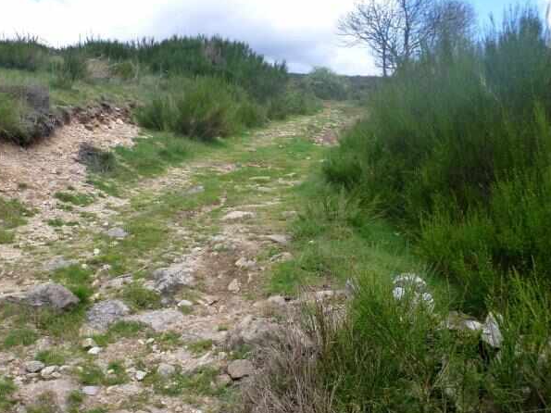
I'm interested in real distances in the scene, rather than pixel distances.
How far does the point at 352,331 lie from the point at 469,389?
50 cm

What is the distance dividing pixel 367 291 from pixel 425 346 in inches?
12.0

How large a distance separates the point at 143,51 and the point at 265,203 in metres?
11.5

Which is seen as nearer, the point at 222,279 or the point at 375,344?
the point at 375,344

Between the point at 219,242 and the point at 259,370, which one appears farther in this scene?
the point at 219,242

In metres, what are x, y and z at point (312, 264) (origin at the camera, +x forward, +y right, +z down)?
(3.96, 0.26, 0.41)

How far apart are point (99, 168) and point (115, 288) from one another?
11.5 feet

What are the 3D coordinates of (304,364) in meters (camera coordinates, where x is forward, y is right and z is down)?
(2.31, 0.12, 0.65)

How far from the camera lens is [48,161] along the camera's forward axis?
6.65 metres

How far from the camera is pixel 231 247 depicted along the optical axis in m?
4.52

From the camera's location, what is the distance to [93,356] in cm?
311

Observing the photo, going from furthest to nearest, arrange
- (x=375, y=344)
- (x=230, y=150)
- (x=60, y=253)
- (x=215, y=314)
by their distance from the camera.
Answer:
(x=230, y=150) → (x=60, y=253) → (x=215, y=314) → (x=375, y=344)

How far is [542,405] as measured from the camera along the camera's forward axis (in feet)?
6.35

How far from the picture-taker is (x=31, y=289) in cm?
363

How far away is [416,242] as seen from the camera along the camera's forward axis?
431 centimetres

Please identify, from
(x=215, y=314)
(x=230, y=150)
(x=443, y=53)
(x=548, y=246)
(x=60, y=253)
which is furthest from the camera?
(x=230, y=150)

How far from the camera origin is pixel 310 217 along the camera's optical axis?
4.96m

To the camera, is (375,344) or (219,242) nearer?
(375,344)

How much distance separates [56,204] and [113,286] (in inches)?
84.0

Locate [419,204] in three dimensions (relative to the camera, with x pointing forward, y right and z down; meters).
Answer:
(4.57, 1.15, -0.02)

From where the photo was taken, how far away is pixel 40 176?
618 cm

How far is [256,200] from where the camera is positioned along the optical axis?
627cm

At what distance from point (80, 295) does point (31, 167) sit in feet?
10.4
